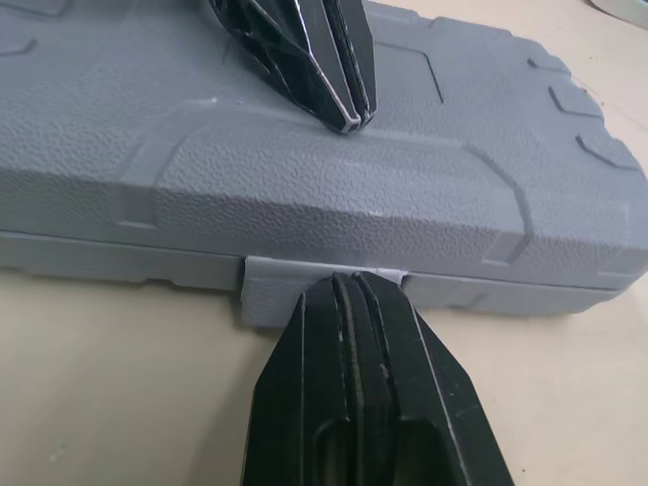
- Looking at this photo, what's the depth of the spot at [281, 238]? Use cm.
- 8.5cm
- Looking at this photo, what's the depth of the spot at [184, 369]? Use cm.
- 9.6cm
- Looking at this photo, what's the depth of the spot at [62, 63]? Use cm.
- 8.9cm
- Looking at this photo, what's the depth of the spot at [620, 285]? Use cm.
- 11.3cm
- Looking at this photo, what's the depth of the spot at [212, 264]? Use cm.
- 9.0cm
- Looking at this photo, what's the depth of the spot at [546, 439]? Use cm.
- 10.3cm
